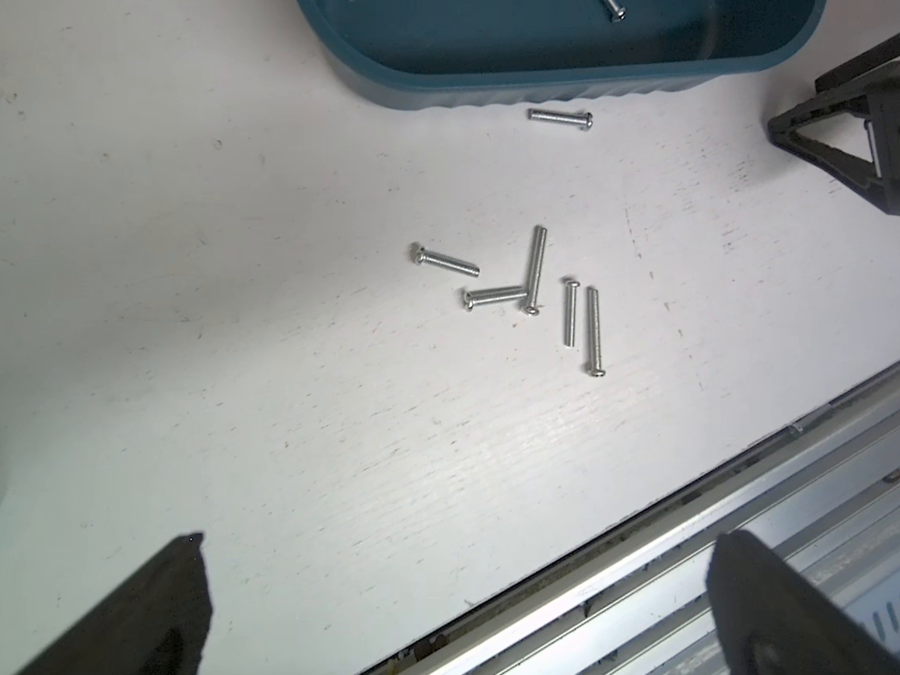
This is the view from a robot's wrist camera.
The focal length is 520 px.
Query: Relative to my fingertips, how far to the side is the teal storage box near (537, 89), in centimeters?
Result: Right 2.9 cm
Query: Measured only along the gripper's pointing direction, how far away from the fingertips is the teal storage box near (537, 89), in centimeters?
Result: 15.9 cm
